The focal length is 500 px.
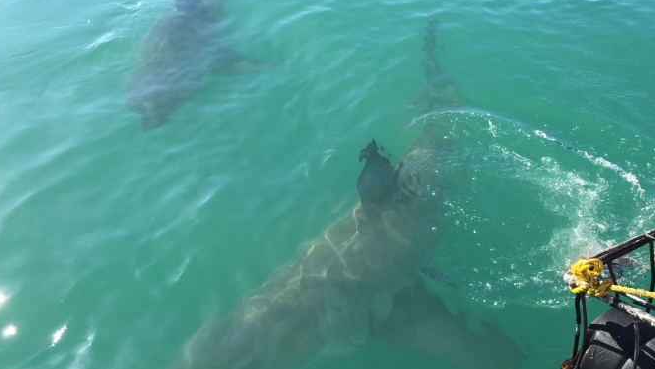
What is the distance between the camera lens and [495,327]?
701 cm

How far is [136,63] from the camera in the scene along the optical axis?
13.0 meters

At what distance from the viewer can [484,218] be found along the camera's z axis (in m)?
8.37

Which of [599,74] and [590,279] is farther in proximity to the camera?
[599,74]

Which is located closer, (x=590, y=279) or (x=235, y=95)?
(x=590, y=279)

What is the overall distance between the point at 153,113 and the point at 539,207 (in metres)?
8.12

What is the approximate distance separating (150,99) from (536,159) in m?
8.39

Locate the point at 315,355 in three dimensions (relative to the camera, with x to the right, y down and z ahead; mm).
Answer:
(-172, 2369, 6885)

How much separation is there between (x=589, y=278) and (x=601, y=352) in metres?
0.88

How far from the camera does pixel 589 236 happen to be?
7.90m

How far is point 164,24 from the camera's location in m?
14.3

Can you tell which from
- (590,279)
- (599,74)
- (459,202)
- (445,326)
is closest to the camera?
(590,279)

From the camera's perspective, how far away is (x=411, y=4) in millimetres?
14206

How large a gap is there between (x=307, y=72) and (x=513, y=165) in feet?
17.5

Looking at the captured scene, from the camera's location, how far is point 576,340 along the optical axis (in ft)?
16.8

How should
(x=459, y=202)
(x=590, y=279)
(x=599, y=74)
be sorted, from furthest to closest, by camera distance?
(x=599, y=74), (x=459, y=202), (x=590, y=279)

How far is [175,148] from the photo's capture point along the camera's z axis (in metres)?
10.2

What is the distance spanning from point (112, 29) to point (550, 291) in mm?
13159

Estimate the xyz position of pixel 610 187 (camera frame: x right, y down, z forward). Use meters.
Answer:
(4.87, 0.06, 8.62)

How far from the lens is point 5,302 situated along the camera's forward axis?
754 centimetres

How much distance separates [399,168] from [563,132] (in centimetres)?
339

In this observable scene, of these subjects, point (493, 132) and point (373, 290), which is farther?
point (493, 132)

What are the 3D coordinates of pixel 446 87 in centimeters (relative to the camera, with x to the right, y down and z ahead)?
(264, -215, 1121)
